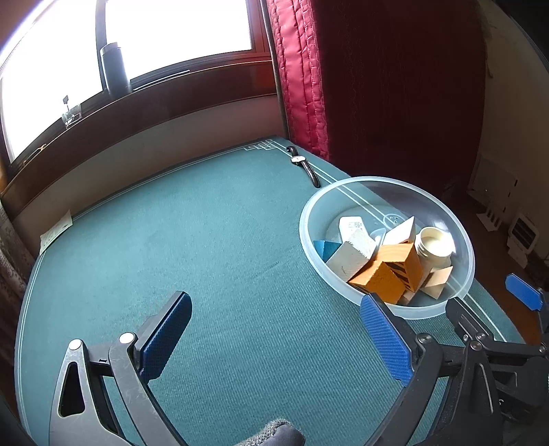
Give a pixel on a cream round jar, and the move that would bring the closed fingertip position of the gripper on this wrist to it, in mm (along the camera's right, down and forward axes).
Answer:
[434,242], offset (207, -22, 87)

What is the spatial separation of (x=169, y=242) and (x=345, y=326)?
10.11 inches

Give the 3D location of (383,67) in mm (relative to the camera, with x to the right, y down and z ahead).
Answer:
(240, -367, 315)

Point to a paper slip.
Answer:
(57,232)

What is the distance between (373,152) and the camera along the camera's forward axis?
0.440 metres

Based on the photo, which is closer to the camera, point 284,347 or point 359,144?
point 284,347

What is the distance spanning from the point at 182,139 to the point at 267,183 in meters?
0.306

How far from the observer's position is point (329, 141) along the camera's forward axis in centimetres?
39.9

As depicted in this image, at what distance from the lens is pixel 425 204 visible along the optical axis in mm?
259

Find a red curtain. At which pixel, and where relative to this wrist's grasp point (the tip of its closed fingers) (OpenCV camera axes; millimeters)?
(302, 86), offset (60, -349, 244)

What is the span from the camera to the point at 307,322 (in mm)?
185

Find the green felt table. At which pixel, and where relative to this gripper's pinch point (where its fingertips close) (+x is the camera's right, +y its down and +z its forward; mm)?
(206,240), offset (-94, -23, 150)

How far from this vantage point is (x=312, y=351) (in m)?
0.164

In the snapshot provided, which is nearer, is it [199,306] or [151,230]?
[199,306]

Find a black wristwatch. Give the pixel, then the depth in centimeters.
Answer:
(305, 168), 37.2 centimeters

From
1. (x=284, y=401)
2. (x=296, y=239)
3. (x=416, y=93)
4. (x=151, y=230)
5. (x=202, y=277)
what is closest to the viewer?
(x=284, y=401)

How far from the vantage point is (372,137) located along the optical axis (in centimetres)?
41.4

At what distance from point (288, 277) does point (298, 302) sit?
32 mm

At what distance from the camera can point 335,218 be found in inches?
11.33

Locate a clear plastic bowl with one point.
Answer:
(311, 209)

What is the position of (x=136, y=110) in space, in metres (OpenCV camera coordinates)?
(-0.356, -0.311, 0.388)

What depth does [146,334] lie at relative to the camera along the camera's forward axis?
64 mm

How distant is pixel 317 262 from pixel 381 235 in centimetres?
11.4
